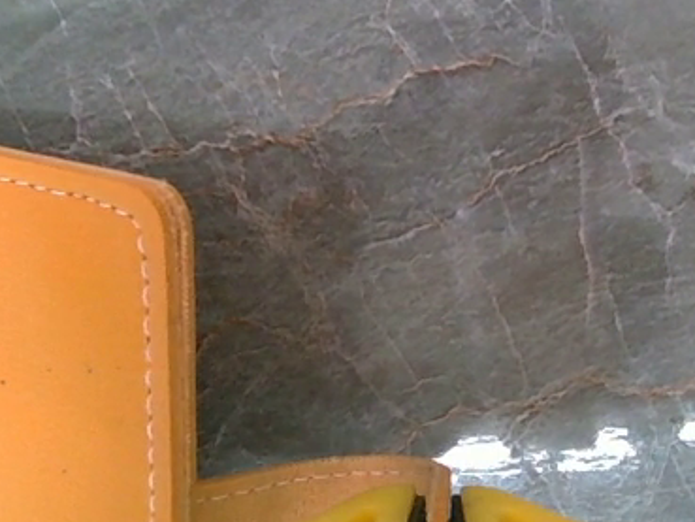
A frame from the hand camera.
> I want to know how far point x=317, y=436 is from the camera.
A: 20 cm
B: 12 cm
B
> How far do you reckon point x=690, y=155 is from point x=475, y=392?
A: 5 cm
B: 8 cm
A
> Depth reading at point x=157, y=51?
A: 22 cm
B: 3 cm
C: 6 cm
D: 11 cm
D
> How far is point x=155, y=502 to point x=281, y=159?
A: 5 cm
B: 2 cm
A
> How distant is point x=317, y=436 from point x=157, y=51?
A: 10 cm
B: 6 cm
B
